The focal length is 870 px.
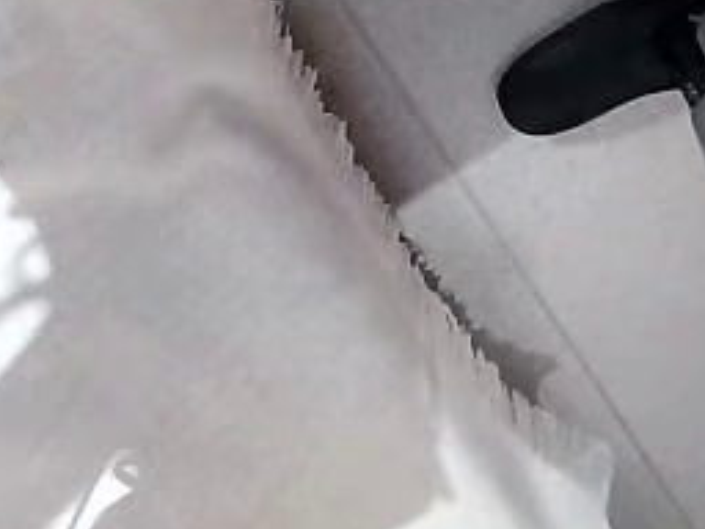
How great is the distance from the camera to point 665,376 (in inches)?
32.86

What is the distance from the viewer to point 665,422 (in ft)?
2.822

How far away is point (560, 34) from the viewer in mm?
665

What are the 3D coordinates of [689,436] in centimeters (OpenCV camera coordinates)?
(27.5, 14.1, 87.4)

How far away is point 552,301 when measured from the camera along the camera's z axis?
0.772 m

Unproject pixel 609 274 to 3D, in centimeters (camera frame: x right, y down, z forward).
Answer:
(19.6, 0.3, 78.2)

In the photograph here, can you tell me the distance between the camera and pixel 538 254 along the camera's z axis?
2.463 feet

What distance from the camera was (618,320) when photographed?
0.797m

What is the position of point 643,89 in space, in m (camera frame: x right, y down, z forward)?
(0.193, -0.124, 0.665)

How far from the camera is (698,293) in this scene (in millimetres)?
810

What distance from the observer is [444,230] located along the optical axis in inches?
28.35

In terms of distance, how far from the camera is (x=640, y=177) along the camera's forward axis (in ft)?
2.474
